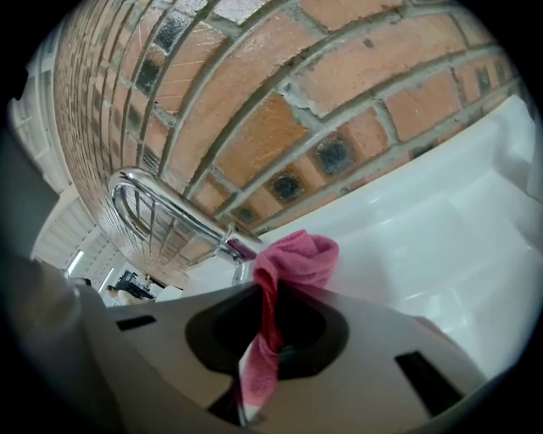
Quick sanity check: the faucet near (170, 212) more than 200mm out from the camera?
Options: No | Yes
No
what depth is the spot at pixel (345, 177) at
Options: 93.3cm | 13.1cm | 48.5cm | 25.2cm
13.1cm
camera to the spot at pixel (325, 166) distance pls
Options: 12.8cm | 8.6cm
12.8cm
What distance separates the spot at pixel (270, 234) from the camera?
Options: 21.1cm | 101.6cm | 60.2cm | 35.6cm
21.1cm
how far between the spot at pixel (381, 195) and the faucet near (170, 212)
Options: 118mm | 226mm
226mm
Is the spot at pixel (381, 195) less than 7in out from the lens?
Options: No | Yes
Yes
